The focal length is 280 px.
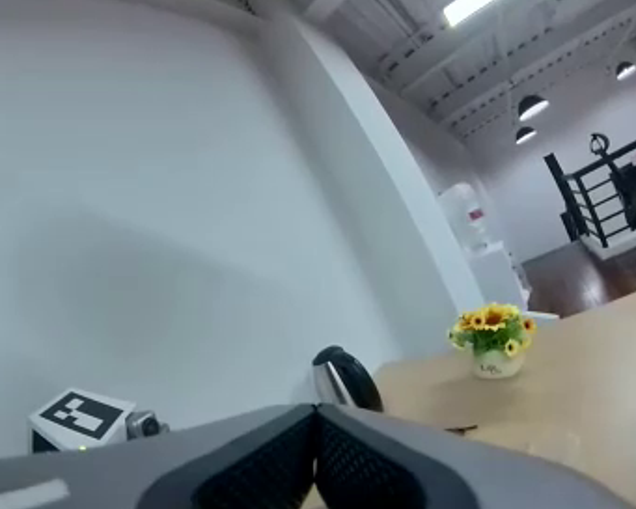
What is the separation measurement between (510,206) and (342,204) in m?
5.15

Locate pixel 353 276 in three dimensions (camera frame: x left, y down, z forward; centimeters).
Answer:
(-14.4, 9.0, 113.2)

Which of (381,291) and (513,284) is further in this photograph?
(513,284)

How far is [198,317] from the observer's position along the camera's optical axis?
646 mm

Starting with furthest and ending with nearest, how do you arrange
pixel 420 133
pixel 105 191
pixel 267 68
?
pixel 420 133, pixel 267 68, pixel 105 191

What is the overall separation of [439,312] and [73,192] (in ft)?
4.29

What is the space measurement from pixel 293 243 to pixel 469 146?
564.5 cm

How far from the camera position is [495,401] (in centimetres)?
48.7

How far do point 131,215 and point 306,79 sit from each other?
3.617 feet

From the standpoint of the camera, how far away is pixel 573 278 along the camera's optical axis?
245.0 centimetres

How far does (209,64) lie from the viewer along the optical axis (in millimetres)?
1069

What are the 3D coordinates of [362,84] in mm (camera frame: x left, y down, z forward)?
(-262, -1004, 1529)

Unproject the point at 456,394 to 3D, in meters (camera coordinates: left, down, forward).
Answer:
(-0.333, 0.333, 0.590)

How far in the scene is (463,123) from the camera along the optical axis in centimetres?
509.8

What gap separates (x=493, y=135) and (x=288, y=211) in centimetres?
568.3

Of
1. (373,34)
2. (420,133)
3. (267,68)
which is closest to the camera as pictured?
(267,68)

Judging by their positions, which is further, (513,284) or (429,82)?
(429,82)

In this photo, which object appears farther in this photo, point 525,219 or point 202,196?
point 525,219

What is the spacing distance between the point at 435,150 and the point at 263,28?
2.74 metres

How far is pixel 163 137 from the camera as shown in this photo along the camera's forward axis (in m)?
0.78

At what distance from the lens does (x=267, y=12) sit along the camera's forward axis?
1360 mm

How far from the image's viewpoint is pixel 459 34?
7.871 ft

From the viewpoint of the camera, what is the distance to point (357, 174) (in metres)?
1.24
